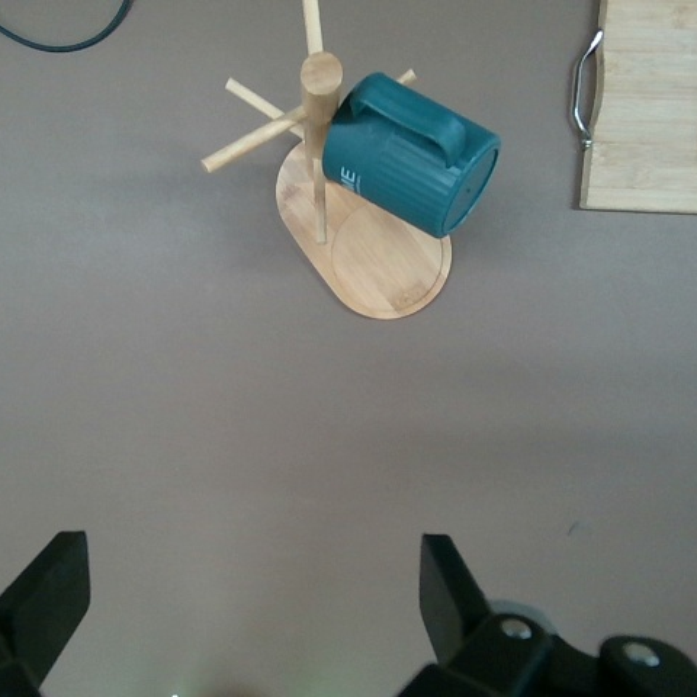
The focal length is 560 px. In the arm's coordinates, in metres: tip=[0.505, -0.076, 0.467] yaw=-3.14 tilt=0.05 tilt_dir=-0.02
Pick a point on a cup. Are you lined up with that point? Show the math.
Cup: pixel (414, 160)
Where the gripper would land: (300, 373)
Error right in the image: about 0.083 m
Error up in the image: about 0.166 m
Image right, in the arm's axes = (cos(yaw), sin(yaw)) = (cos(-3.14), sin(-3.14)) = (-1.000, -0.002)
Image up, in the arm's axes = (-sin(yaw), cos(yaw)) = (0.002, -1.000)
Move = error right * image right + error up * image up = 0.083 * (-1.000, -0.002) + 0.166 * (0.002, -1.000) = (-0.083, -0.166) m
Goal = tip + move = (0.505, -0.076) + (-0.083, -0.166) = (0.422, -0.242) m
Length of the move = sqrt((-0.083)^2 + (-0.166)^2) = 0.186 m
Lined up (within 0.02 m)? 0.186 >= 0.02, so no
